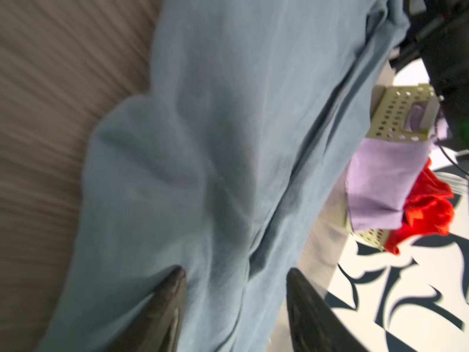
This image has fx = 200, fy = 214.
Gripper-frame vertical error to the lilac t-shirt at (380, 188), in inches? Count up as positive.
-4
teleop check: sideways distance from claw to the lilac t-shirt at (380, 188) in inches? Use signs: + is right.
+10
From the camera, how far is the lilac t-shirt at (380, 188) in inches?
13
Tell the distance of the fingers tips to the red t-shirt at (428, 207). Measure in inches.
15
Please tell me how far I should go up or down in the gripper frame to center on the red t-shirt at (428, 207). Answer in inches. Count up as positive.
-4
